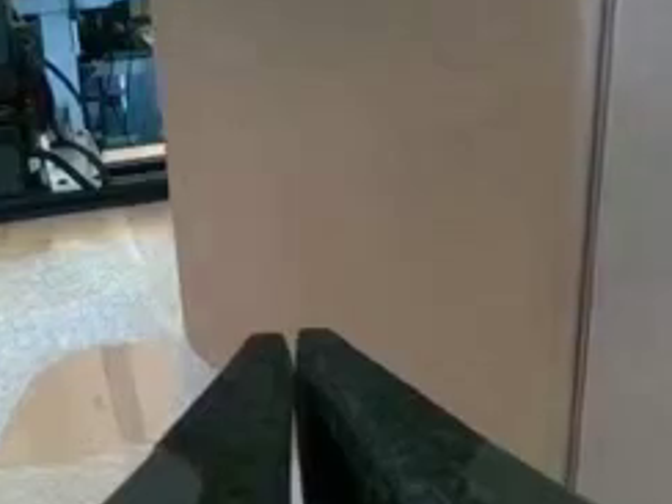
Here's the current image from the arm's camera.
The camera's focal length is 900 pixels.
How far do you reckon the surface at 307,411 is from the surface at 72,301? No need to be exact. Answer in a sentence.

The direct distance between the surface at 307,411 and the surface at 72,301 works out to 19 in.

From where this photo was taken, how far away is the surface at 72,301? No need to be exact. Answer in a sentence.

From the viewpoint of this photo, the surface at 72,301 is 22 in away.

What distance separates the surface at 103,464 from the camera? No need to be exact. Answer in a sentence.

Relative to the camera, the surface at 103,464 sits at a depth of 15 in.

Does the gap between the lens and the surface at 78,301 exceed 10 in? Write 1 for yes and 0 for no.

1

